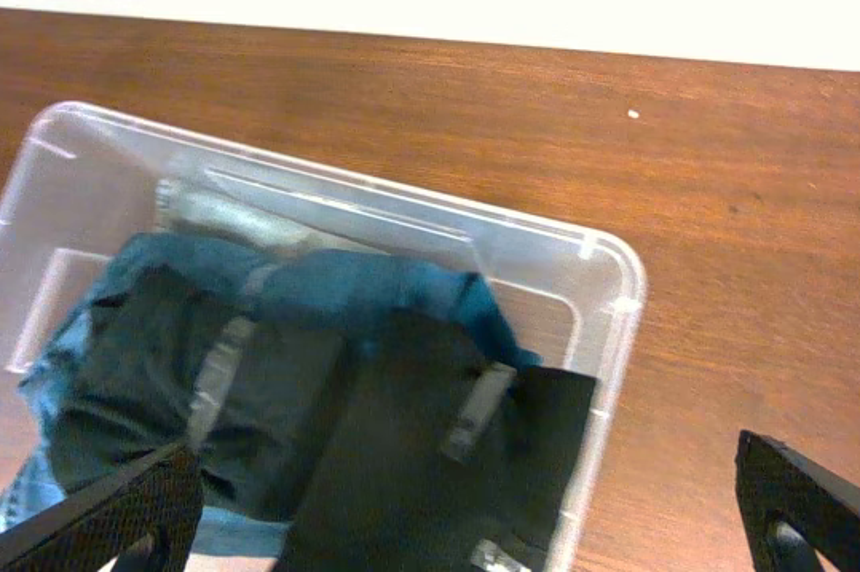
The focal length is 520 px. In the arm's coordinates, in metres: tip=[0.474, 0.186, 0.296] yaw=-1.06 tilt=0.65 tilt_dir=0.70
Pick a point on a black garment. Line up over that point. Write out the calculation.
Black garment: pixel (402, 509)
Spot straight below the gripper: (494, 421)
Error right in the picture ≈ -0.041 m
Error up in the picture ≈ -0.039 m
Picture right, in the arm's axes = (cos(yaw), sin(yaw)) = (cos(-1.06), sin(-1.06)) = (0.489, -0.872)
Picture up, in the arm's axes = (-sin(yaw), cos(yaw)) = (0.872, 0.489)
Move = error right × picture right + error up × picture up = -0.041 × (0.489, -0.872) + (-0.039) × (0.872, 0.489) = (-0.054, 0.017) m
Target = tip + move = (0.474, 0.186) + (-0.054, 0.017) = (0.420, 0.203) m
Distance to move = √((-0.054)² + 0.017²) = 0.057 m
Already lined up (within 0.02 m)? 0.057 ≥ 0.02, so no
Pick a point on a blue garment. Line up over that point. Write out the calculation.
Blue garment: pixel (334, 290)
Spot straight below the gripper: (494, 421)
Error right in the picture ≈ -0.106 m
Error up in the picture ≈ 0.078 m
Picture right, in the arm's axes = (cos(yaw), sin(yaw)) = (cos(-1.06), sin(-1.06)) = (0.489, -0.872)
Picture up, in the arm's axes = (-sin(yaw), cos(yaw)) = (0.872, 0.489)
Move = error right × picture right + error up × picture up = -0.106 × (0.489, -0.872) + 0.078 × (0.872, 0.489) = (0.016, 0.131) m
Target = tip + move = (0.474, 0.186) + (0.016, 0.131) = (0.490, 0.317) m
Distance to move = √(0.016² + 0.131²) = 0.132 m
Already lined up (within 0.02 m)? 0.132 ≥ 0.02, so no
